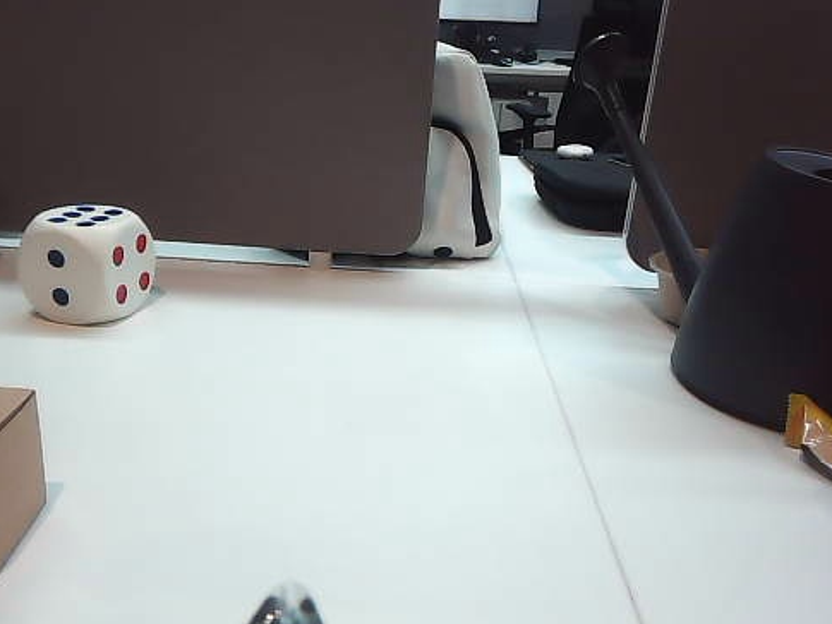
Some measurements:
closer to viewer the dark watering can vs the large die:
The dark watering can.
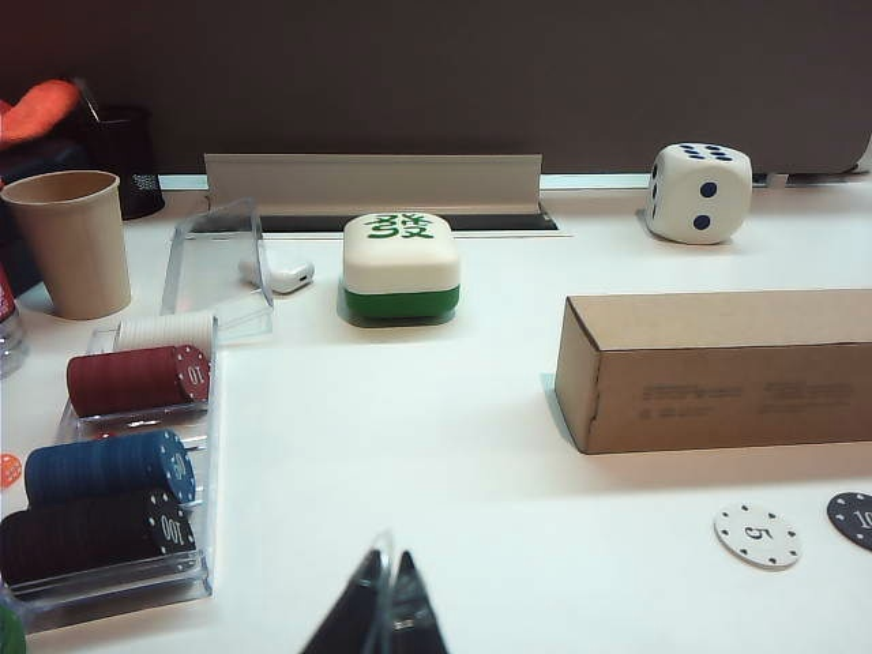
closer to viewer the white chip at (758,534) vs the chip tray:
The chip tray.
